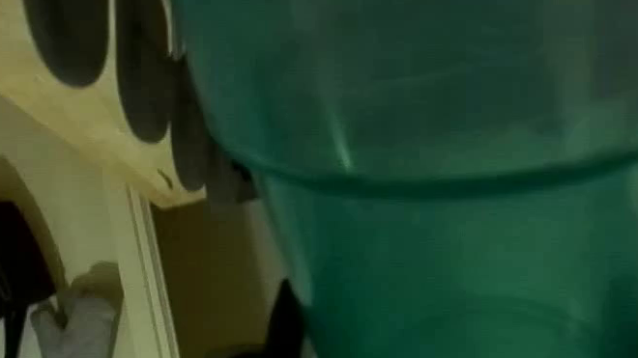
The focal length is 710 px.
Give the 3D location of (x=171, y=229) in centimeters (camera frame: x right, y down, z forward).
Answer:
(-55.8, 19.3, 269.4)

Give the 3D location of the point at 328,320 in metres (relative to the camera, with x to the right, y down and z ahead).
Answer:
(0.002, 0.025, 0.121)

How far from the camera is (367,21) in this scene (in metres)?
0.08

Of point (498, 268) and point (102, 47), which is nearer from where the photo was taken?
point (498, 268)

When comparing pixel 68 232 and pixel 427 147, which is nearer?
pixel 427 147

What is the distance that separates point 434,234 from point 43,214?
2.17 metres

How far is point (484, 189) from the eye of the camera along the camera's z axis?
9.3 cm

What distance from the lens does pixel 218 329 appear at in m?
2.60

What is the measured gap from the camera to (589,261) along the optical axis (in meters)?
0.10

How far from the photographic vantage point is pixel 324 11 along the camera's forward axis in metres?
0.09

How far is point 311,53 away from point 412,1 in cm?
1.4

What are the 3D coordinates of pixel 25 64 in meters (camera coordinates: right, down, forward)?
(-0.187, -0.073, 0.463)

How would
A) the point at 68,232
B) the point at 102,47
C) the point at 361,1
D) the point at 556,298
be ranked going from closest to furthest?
the point at 361,1
the point at 556,298
the point at 102,47
the point at 68,232

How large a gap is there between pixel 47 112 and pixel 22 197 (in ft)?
5.65

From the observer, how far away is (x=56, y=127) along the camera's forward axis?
57.0 centimetres

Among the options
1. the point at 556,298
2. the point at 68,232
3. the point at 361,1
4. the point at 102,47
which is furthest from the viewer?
the point at 68,232

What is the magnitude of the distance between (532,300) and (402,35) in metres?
0.05

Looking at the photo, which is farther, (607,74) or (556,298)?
(556,298)

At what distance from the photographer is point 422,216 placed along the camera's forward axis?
0.320 ft

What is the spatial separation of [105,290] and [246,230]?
32.52 inches

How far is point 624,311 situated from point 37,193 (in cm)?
219.6

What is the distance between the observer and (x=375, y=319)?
0.11 meters

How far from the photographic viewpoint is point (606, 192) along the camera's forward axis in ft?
0.31
